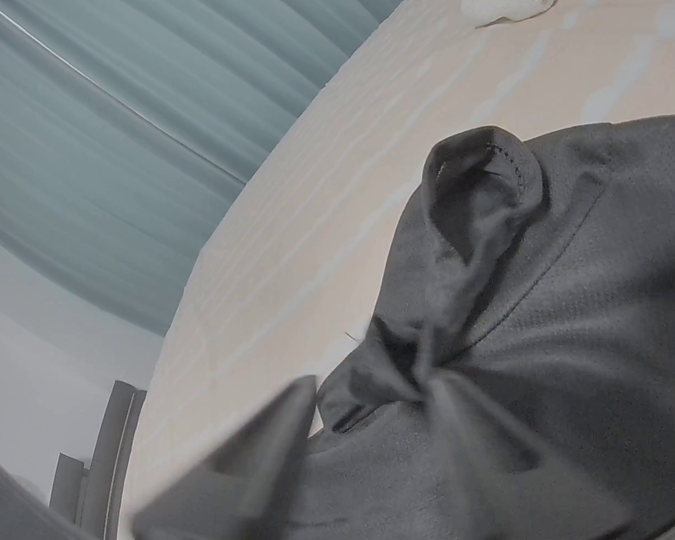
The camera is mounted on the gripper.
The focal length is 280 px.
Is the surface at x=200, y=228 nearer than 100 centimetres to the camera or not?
no
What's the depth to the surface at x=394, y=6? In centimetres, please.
88.0
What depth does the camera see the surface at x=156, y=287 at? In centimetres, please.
183.3
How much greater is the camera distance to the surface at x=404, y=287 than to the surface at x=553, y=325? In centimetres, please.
3.8
